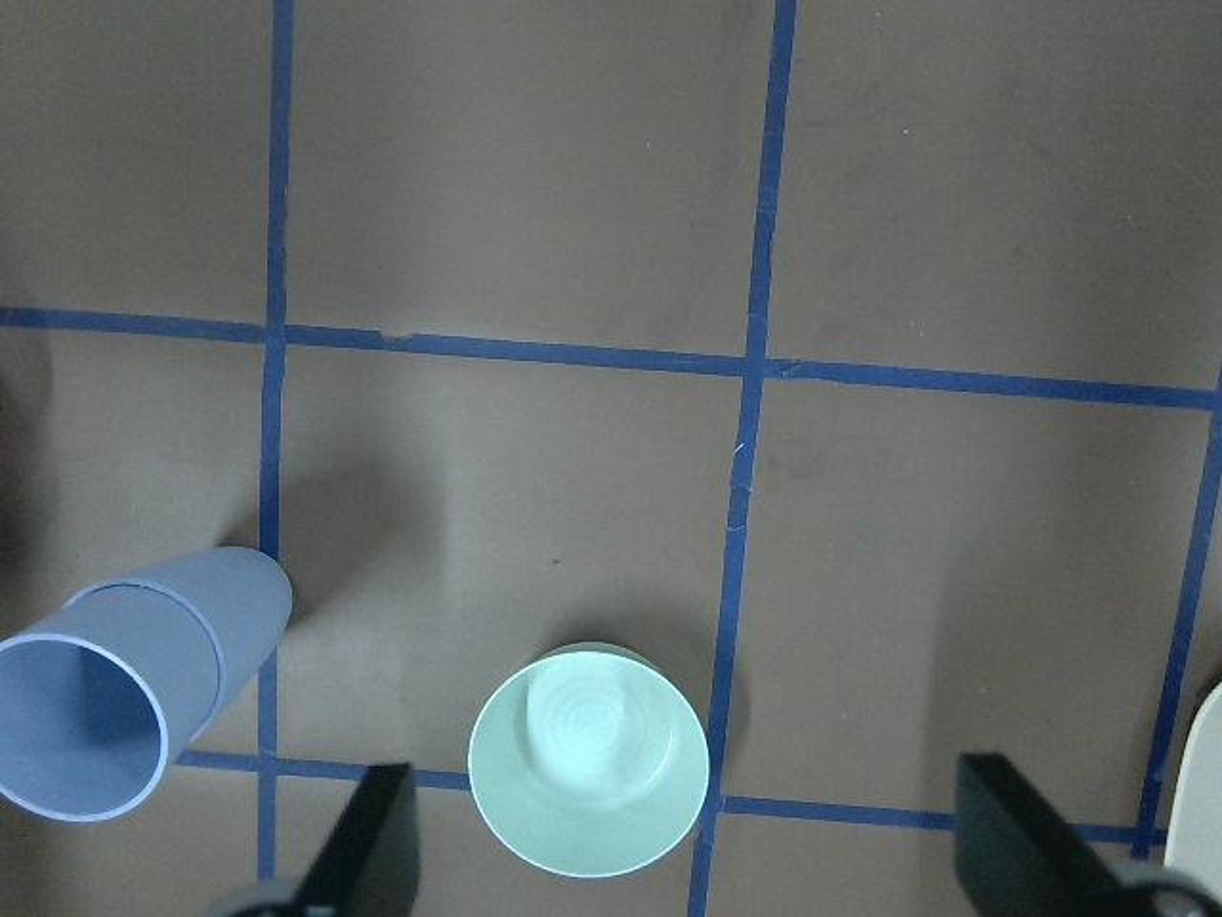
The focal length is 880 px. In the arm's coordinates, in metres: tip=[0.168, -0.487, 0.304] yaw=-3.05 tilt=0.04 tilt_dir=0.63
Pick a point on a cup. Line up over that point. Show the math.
Cup: pixel (90, 746)
Going straight down, the gripper lands at: (661, 503)
Error right in the picture: about -0.238 m
Error up in the picture: about -0.080 m
Picture right, in the arm's axes = (cos(yaw), sin(yaw)) = (cos(-3.05), sin(-3.05)) = (-0.996, -0.091)
Picture up, in the arm's axes = (-sin(yaw), cos(yaw)) = (0.091, -0.996)
Move = error right * picture right + error up * picture up = -0.238 * (-0.996, -0.091) + (-0.080) * (0.091, -0.996) = (0.230, 0.101) m
New position = tip + move = (0.168, -0.487) + (0.230, 0.101) = (0.398, -0.386) m
Length of the move = sqrt(0.230^2 + 0.101^2) = 0.251 m
Already lined up (within 0.02 m)? 0.251 >= 0.02, so no
